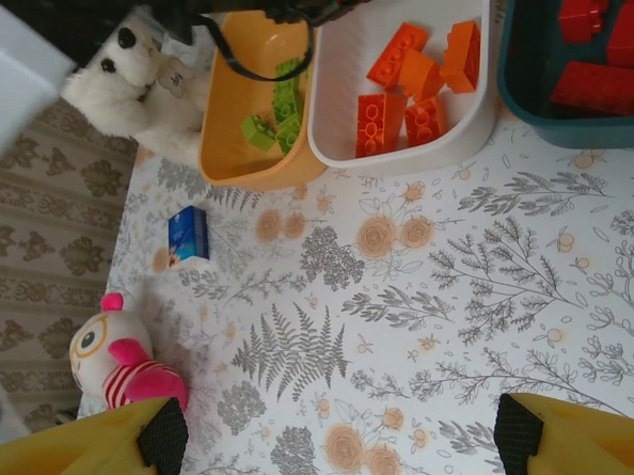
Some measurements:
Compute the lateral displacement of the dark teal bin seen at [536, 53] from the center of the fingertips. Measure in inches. 6.1 in right.
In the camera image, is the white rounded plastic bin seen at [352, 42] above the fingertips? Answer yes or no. Yes.
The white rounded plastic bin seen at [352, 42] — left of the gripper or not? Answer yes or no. No.
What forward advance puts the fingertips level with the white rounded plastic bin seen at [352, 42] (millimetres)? 405 mm.
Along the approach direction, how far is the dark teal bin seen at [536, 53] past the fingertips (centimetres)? 28.4 cm.
